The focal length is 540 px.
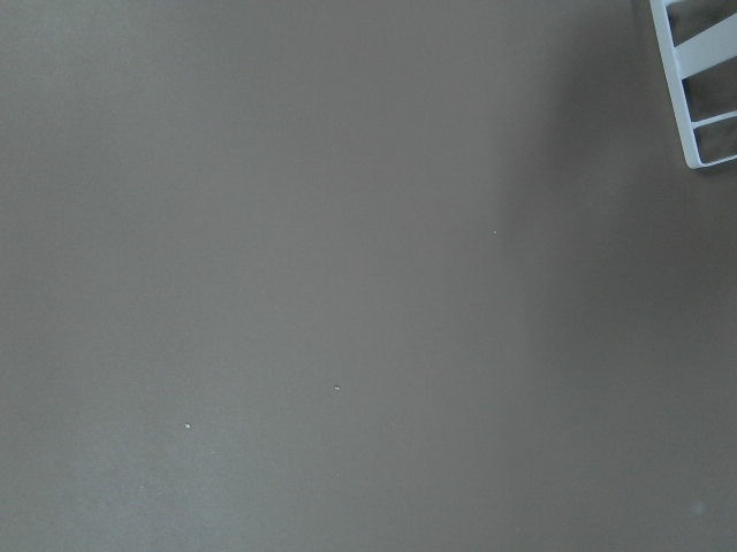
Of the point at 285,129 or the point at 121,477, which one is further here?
the point at 121,477

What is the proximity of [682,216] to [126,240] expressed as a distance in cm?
36.6

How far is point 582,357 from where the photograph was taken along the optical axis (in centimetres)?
35.8

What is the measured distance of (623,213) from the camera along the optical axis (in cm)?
34.8

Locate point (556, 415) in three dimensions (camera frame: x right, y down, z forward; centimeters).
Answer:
(12.7, 9.3, 36.3)

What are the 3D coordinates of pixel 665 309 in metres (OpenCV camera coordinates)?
(0.196, 0.020, 0.354)

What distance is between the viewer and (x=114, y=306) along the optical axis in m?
0.363

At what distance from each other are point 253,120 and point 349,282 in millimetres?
123

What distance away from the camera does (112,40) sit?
345 millimetres

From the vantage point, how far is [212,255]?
0.358 m

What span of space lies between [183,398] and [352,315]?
0.130 metres

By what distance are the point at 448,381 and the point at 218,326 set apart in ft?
0.526

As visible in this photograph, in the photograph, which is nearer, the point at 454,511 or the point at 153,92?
the point at 153,92

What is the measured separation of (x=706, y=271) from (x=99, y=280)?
403 mm

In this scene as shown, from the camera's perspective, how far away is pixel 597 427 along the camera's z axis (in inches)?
14.28

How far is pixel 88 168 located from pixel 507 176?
276 millimetres

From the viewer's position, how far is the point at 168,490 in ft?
1.229

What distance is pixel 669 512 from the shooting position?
1.204 ft

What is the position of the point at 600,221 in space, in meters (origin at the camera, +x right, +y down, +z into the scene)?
(0.151, -0.038, 0.349)

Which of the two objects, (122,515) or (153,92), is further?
(122,515)

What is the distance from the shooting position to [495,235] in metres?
0.352
